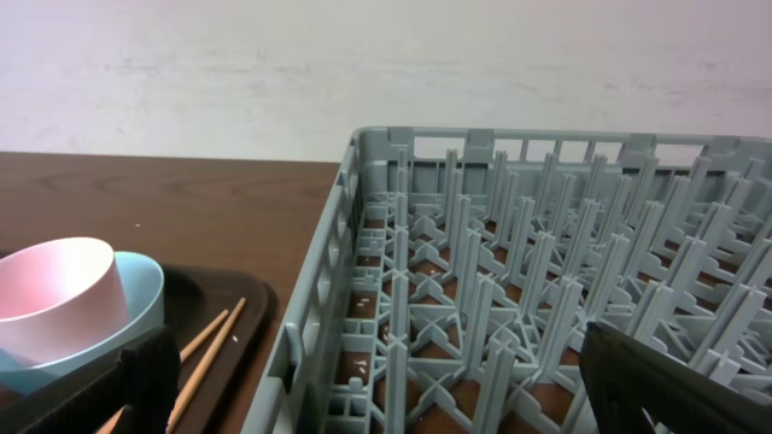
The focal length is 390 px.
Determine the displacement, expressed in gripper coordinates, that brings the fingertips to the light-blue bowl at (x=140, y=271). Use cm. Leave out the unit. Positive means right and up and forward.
-19.9, -10.3, 19.7
